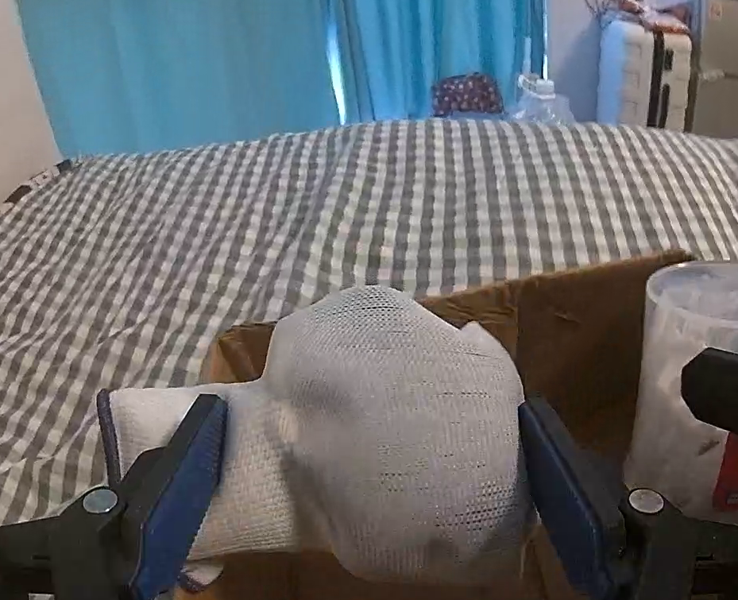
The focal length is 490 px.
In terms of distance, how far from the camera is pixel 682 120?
135.4 cm

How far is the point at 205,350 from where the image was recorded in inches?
11.82

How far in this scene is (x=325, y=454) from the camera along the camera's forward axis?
0.09m

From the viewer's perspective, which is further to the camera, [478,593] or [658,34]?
[658,34]

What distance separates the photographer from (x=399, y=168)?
430mm

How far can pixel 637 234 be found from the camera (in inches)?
13.02

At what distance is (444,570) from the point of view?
0.288 ft

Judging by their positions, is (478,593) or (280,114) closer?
(478,593)

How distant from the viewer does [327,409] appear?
0.314 ft

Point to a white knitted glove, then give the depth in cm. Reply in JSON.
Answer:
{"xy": [390, 448], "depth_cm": 9.0}

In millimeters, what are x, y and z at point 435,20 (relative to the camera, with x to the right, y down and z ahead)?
(278, -1161, 1789)

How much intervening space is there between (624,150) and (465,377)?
1.317ft

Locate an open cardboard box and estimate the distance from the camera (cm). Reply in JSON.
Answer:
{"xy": [582, 335], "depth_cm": 20.5}

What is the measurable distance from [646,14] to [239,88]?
1.37 meters

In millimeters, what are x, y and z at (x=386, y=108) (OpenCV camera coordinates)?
(77, -845, 2053)

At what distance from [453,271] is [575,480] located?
26.2 centimetres

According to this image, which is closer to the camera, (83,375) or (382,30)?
(83,375)

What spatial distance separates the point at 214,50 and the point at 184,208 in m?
0.80

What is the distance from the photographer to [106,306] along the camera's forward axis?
34.9 cm
